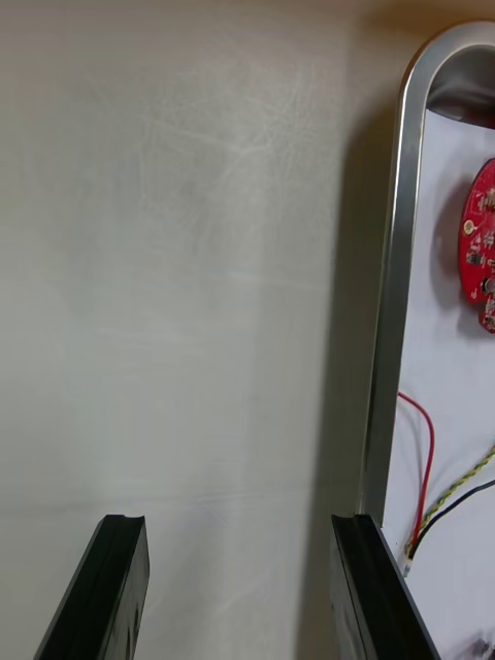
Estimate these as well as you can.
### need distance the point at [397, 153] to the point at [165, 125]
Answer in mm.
87 millimetres

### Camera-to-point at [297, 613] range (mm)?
199 millimetres

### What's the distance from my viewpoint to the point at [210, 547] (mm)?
182 millimetres

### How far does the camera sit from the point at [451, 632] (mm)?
230 millimetres

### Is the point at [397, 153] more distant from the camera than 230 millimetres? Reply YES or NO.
NO

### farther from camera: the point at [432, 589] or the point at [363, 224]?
the point at [432, 589]

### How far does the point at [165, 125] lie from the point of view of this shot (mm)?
155 millimetres

